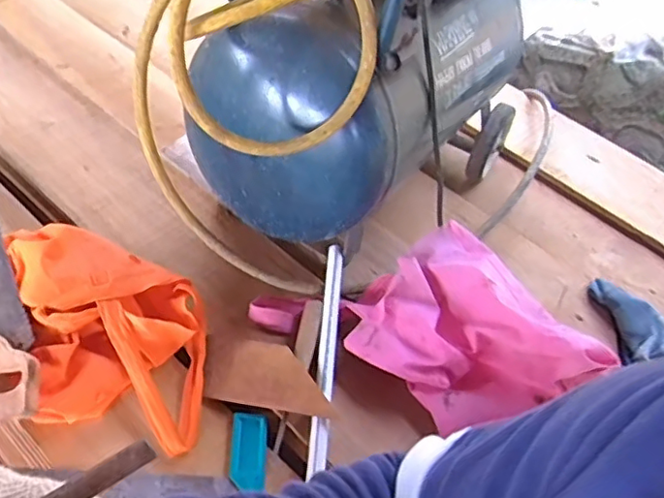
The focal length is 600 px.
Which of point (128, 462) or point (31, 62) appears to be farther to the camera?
point (31, 62)

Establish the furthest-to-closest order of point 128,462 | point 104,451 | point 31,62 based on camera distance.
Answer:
point 31,62
point 104,451
point 128,462

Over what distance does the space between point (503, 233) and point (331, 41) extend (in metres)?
0.521

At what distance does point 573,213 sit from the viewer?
3.759ft

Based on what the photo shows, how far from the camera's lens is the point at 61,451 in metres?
0.657

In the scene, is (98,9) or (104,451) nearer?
(104,451)

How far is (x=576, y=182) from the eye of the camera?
117.2cm

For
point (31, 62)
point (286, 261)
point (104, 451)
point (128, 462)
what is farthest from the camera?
point (31, 62)

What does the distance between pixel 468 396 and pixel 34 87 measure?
919 mm

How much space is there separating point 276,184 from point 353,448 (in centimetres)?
32.7

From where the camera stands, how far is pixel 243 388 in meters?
0.722

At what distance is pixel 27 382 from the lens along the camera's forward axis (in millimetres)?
636

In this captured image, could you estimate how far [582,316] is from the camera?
0.960 m

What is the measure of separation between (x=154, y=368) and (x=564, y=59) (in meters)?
2.485

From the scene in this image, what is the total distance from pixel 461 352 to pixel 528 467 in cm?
48.8

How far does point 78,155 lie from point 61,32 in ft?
1.425

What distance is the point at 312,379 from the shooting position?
2.341 ft

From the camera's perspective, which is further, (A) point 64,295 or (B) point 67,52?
(B) point 67,52

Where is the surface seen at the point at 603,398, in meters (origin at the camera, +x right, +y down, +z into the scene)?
(0.109, 0.060, 0.247)

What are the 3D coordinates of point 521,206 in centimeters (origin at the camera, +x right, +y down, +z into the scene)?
(34.9, -7.8, 112.6)

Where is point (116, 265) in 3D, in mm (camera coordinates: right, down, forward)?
(-281, 22, 761)

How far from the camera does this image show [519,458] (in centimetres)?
27.1

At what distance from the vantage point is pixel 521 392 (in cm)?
73.2
